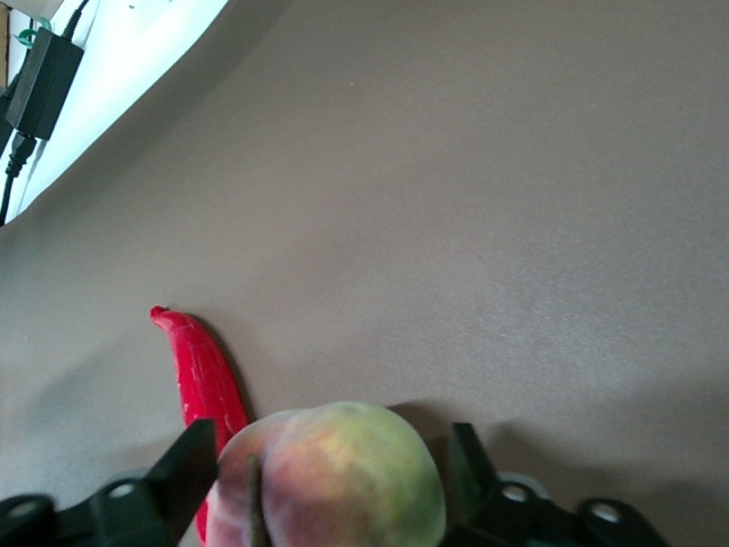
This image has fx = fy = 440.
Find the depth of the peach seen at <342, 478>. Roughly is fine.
Approximately 5 inches
